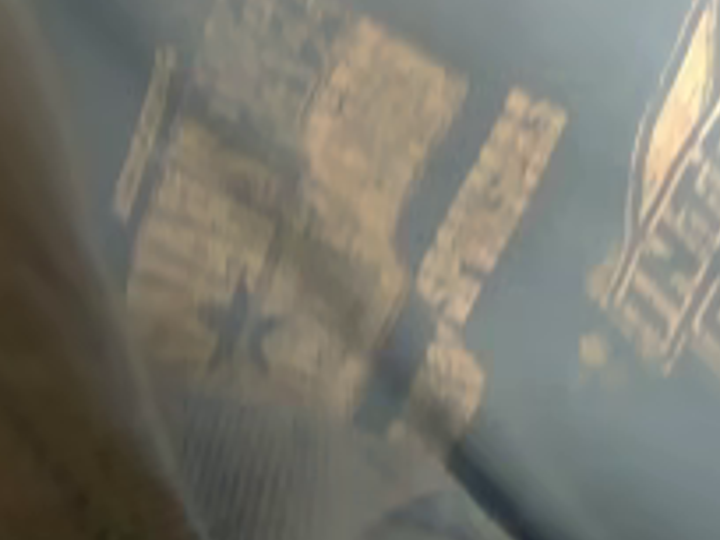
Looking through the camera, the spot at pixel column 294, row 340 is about 213 mm away.
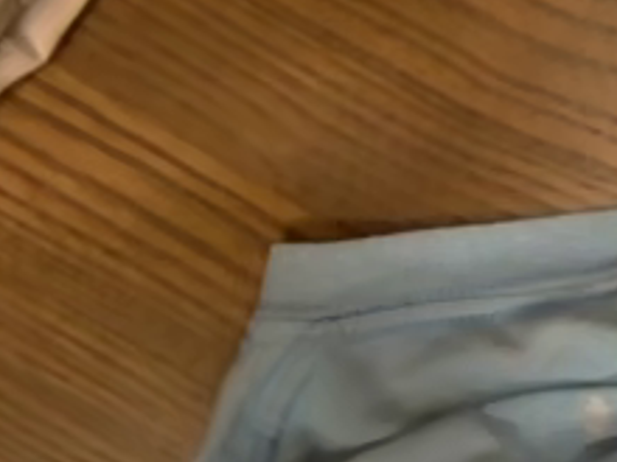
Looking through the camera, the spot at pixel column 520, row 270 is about 216 mm away.
